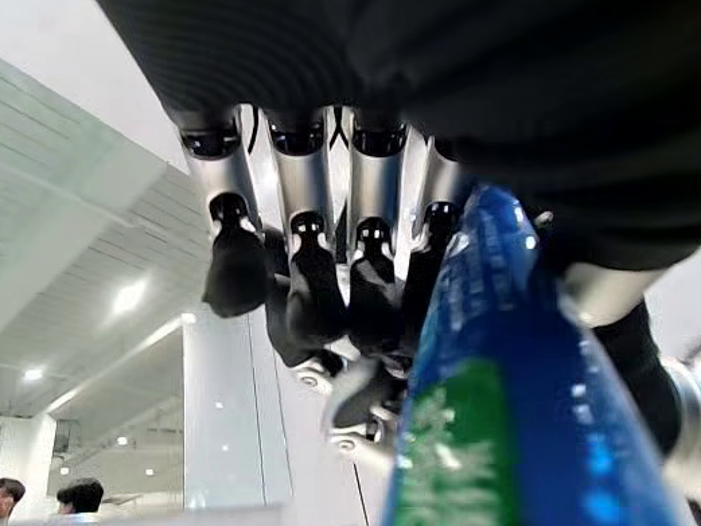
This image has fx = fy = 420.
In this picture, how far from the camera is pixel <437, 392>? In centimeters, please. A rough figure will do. 7 cm
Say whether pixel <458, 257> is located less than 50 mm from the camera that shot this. No
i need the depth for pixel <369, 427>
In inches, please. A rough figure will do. 6 in
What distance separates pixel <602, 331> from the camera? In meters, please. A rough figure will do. 0.12 m
